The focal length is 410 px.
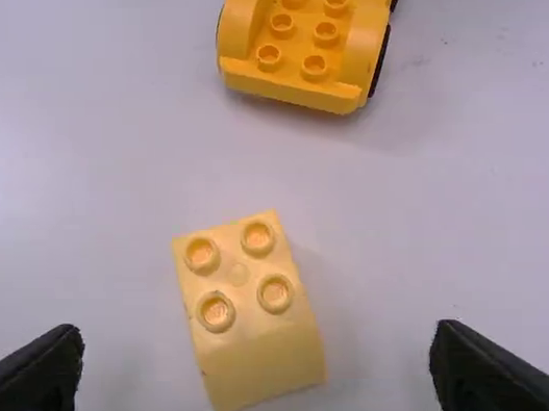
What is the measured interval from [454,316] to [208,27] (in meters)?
0.149

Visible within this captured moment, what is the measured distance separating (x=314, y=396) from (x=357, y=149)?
0.084 metres

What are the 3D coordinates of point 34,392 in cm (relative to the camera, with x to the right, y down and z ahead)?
(-4.5, 3.5, 7.5)

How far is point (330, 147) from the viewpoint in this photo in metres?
0.151

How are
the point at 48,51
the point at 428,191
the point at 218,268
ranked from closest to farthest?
the point at 218,268, the point at 428,191, the point at 48,51

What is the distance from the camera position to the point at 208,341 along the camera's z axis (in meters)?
0.103

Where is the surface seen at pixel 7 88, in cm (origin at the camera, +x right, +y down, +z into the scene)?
(-11.2, -4.9, 16.5)

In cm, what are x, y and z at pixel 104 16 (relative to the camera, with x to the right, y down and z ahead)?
(-7.8, -8.7, 18.1)

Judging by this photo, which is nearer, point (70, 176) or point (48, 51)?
point (70, 176)

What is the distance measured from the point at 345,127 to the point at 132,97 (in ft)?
0.280

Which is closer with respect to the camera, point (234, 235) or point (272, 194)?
point (234, 235)

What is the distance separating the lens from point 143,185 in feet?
0.476

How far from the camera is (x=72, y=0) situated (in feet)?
0.609

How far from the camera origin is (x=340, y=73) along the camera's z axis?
13.6cm

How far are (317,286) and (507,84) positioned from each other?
0.112 m

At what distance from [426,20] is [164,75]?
11.5cm

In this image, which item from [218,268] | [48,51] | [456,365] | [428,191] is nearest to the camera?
[456,365]

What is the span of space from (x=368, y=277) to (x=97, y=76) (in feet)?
0.440

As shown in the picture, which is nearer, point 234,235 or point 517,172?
point 234,235

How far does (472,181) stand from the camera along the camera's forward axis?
0.145 m

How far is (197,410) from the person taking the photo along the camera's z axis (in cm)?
11.6

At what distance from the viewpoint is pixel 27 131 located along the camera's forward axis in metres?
0.156

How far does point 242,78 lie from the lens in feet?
0.467
